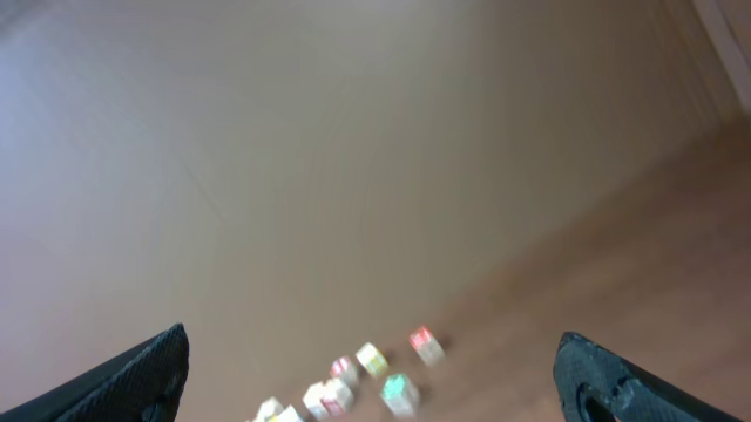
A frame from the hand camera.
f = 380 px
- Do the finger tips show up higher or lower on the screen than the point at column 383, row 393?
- Higher.
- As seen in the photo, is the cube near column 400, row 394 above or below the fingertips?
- Below.
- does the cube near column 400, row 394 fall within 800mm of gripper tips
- Yes.
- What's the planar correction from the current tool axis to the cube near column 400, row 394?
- 32mm right, 310mm down.
